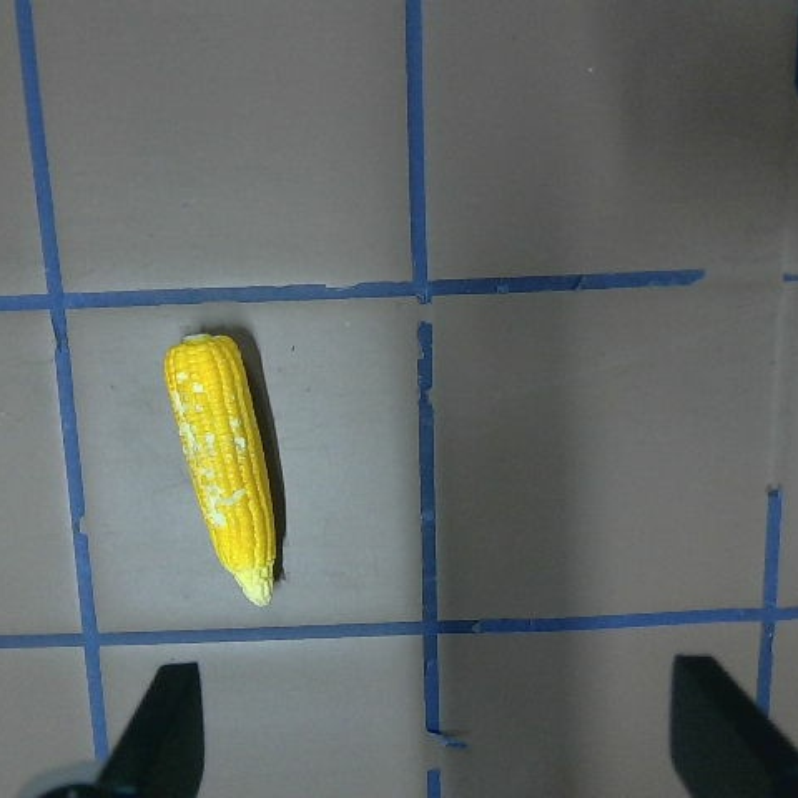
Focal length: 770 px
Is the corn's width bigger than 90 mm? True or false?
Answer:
false
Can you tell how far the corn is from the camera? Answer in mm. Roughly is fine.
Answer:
464
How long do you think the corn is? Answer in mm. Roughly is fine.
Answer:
181
